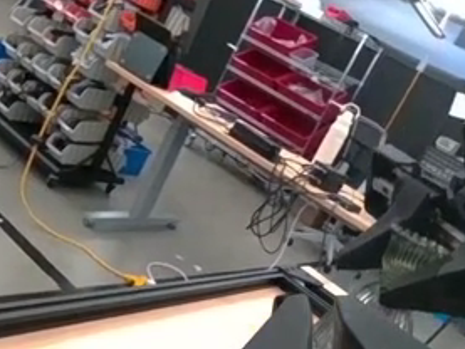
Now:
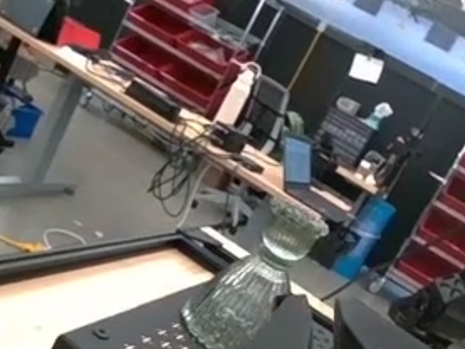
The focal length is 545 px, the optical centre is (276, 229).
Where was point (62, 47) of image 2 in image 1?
[173, 92]
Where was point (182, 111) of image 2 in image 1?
[281, 151]
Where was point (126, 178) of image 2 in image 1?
[226, 215]
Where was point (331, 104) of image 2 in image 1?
[430, 144]
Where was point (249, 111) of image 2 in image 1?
[346, 151]
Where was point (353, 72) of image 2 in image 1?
[453, 112]
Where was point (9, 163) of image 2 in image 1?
[119, 199]
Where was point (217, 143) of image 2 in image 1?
[315, 182]
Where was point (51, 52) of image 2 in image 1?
[162, 97]
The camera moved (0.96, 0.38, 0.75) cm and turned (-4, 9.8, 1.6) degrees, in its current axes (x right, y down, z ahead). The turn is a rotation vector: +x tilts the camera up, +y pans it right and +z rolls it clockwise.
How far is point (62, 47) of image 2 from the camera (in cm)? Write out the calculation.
In image 1: (173, 92)
Lens distortion: small
Corrected for the turn = (173, 92) rotated by (4, -9.8, -1.6) degrees = (64, 47)
Disparity in x = 64 - 62 = 2 px, too small to triangulate
Estimated depth ~ 269.7 cm
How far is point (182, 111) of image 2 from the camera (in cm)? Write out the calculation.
In image 1: (281, 151)
Lens distortion: small
Corrected for the turn = (281, 151) rotated by (4, -9.8, -1.6) degrees = (184, 111)
Disparity in x = 184 - 182 = 2 px, too small to triangulate
Estimated depth ~ 260.8 cm
